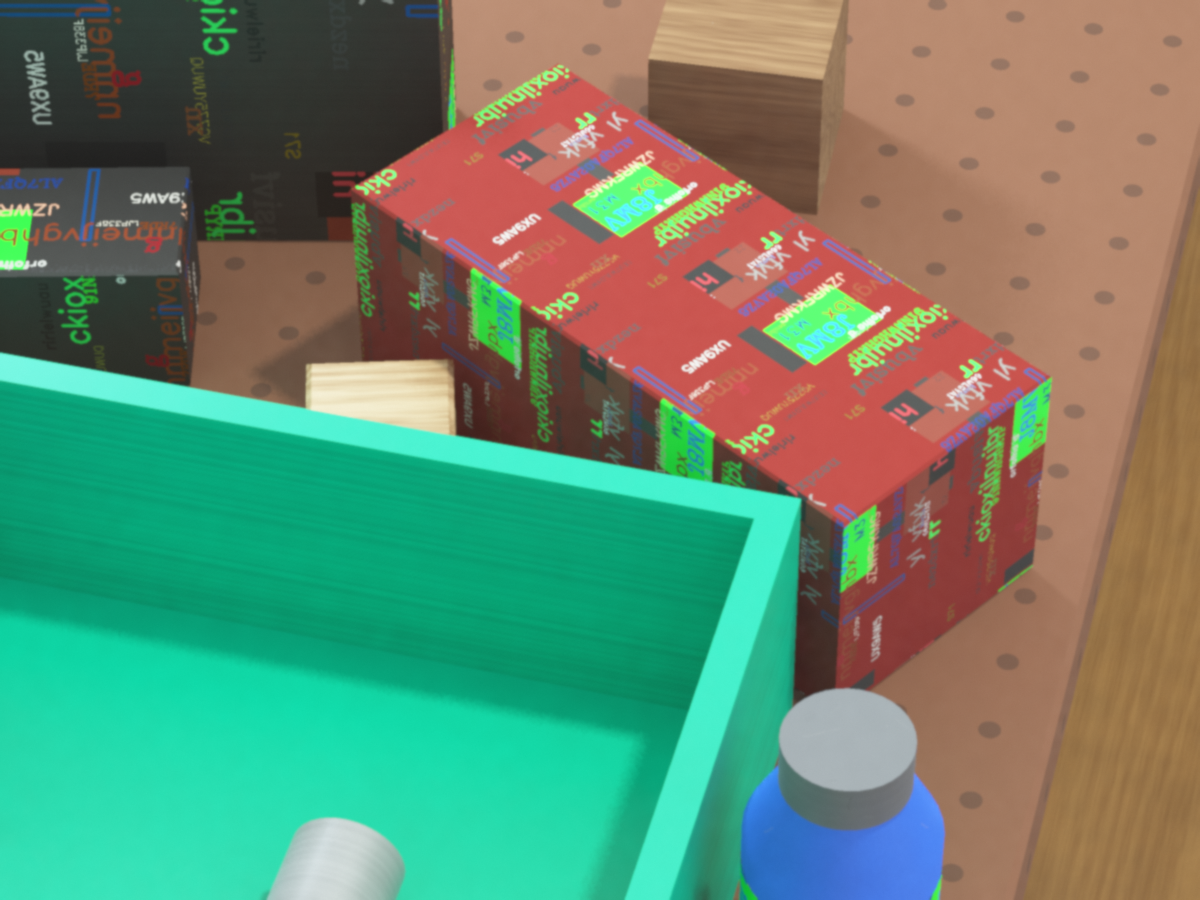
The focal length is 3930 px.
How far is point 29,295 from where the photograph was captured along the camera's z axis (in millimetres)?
1058

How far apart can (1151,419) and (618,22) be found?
2.645ft

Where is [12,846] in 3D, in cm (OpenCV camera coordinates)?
(-14.3, 9.7, 95.9)

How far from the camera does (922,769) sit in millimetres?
979

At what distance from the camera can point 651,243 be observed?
101.9 cm

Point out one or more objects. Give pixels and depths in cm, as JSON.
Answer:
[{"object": "box", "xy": [710, 357], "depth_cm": 98.7}]

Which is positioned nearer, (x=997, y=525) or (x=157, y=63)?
(x=997, y=525)

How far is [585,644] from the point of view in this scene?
0.983 metres

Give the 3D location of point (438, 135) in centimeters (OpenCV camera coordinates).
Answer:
(-4.5, -8.8, 109.8)

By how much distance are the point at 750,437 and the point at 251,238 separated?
21.7cm

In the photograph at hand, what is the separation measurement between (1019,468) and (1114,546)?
2.964ft

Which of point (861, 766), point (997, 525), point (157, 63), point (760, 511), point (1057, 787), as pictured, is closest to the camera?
point (861, 766)

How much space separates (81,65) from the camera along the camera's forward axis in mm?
1082

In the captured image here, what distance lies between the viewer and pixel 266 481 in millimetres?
973

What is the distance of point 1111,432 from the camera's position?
3.499 ft

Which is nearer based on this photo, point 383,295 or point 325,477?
point 325,477

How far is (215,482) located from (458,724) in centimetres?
8.6

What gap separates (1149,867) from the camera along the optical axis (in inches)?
68.57
